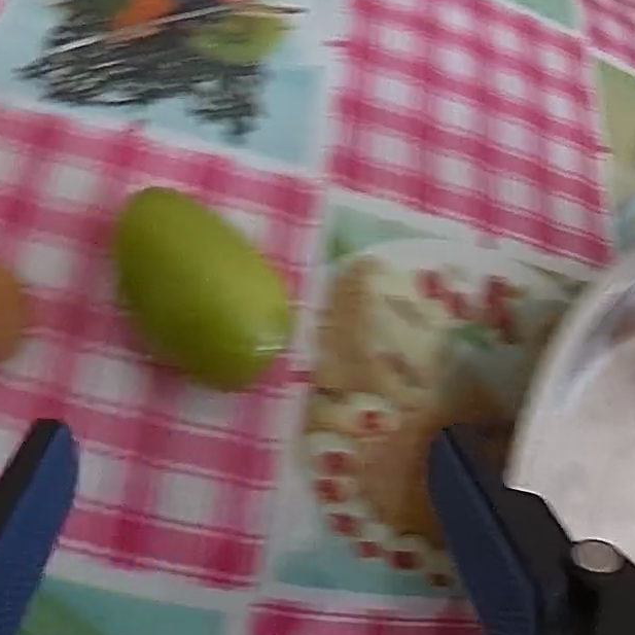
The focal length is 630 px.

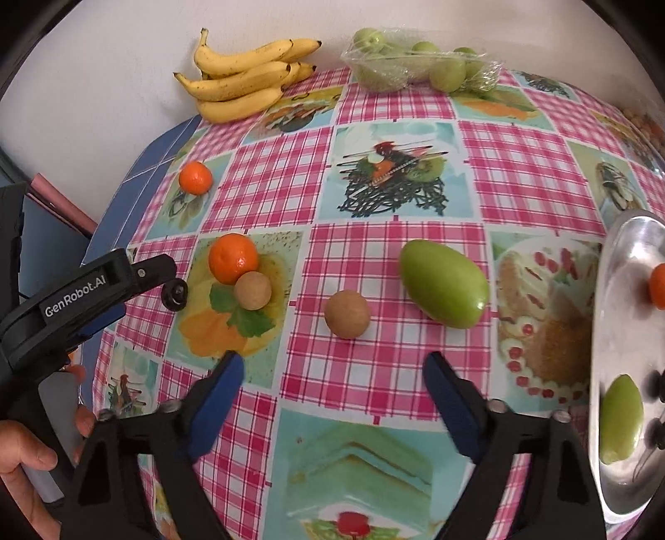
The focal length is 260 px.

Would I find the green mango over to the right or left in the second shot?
Right.
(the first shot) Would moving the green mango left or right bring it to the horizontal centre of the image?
Right.
